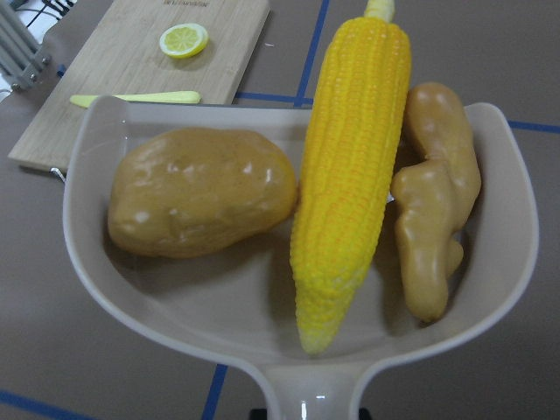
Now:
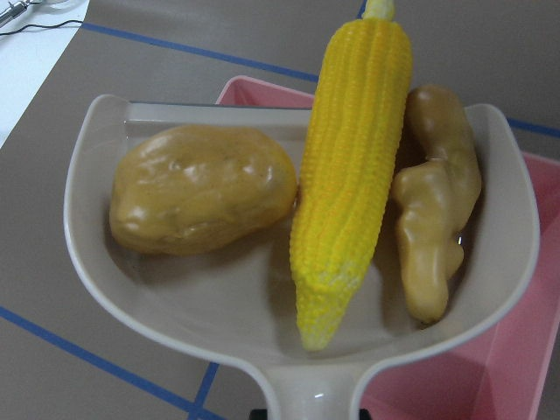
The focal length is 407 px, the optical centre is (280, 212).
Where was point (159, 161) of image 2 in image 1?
moved
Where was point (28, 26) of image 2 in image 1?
out of view
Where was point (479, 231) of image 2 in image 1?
moved
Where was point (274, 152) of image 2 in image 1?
moved
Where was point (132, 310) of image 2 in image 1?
moved
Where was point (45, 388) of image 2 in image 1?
out of view
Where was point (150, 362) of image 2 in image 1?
out of view
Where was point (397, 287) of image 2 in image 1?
moved
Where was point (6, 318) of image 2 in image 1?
out of view
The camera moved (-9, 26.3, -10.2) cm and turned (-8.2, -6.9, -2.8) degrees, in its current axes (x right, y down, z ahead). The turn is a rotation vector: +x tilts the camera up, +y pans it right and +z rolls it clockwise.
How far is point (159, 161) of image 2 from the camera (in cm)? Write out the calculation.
Same point in image 1: it moved, so can't triangulate
Estimated depth ≈ 18.4 cm
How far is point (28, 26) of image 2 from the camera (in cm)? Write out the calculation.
Same point in image 1: out of view, so can't triangulate
Estimated depth ≈ 79.8 cm
